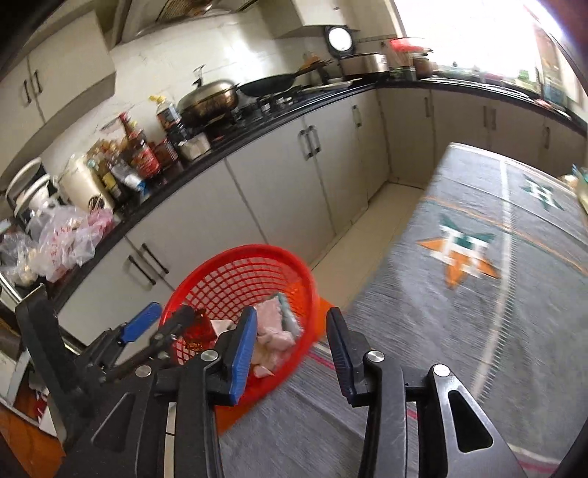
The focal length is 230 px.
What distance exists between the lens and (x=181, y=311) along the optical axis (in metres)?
0.177

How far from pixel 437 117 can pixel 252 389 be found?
4.953ft

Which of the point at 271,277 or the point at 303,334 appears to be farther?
the point at 271,277

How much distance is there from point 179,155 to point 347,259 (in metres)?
0.954

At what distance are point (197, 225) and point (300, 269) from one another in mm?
542

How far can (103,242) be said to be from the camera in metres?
0.466

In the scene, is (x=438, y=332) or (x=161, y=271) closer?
(x=438, y=332)

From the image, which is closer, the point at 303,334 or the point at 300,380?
the point at 300,380

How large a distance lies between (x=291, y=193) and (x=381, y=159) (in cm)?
85.4

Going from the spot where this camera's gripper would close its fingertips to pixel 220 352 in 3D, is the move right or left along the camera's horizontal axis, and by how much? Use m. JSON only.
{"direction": "left", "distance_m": 0.029}

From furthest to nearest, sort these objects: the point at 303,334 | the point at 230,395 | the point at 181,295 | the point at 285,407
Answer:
the point at 181,295 → the point at 303,334 → the point at 285,407 → the point at 230,395

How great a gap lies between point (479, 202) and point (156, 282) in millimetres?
824

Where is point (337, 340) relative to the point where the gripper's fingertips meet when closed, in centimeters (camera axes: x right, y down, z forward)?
(1.9, 0.1, -3.8)

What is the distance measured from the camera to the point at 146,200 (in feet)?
1.755

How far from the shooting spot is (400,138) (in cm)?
124.4

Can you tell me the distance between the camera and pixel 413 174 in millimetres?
1376

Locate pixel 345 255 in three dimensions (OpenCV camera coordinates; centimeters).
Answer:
(30.3, 0.8, 121.0)

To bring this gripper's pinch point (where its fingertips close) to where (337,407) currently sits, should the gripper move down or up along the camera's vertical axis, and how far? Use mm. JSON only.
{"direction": "down", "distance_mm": 79}

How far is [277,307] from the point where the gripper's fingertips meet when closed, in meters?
0.172

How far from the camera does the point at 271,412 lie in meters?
0.149

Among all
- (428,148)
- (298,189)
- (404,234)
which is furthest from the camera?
(428,148)

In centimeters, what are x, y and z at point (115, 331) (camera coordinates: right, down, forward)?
(-17.2, 7.6, 16.3)

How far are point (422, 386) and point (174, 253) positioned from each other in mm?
720

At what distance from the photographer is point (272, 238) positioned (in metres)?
0.927

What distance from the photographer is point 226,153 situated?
2.156 feet

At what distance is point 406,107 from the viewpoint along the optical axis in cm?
104.5

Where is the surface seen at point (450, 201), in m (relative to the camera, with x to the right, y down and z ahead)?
(0.221, -0.073, 0.248)
